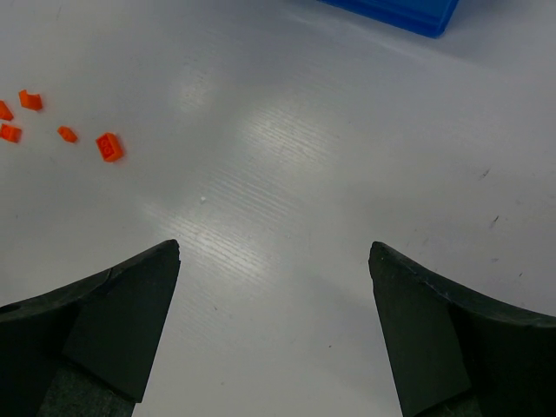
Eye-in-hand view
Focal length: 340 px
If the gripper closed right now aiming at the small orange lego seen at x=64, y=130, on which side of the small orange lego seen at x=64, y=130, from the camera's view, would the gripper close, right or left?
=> right
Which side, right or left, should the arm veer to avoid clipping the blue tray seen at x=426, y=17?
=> left
